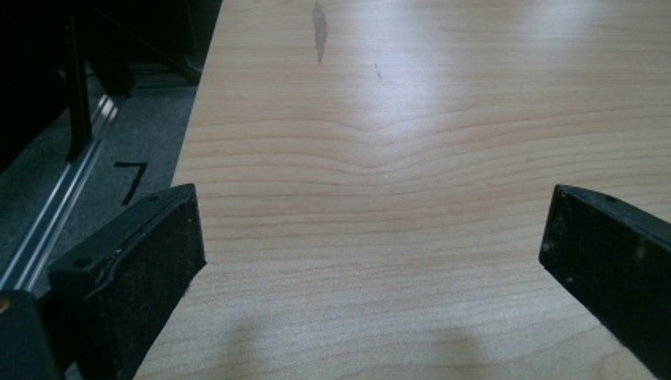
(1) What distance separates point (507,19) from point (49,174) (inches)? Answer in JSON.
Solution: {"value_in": 51.9}
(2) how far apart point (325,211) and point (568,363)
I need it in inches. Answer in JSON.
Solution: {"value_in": 4.2}
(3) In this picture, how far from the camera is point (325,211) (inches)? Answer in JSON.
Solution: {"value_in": 6.3}
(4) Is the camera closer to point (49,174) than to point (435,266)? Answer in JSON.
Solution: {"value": false}
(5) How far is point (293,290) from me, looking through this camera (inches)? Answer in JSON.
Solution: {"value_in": 5.3}
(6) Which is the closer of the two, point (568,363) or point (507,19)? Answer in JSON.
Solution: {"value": "point (568,363)"}
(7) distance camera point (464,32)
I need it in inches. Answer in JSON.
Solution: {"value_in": 10.9}
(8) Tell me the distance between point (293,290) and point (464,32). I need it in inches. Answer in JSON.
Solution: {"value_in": 9.9}
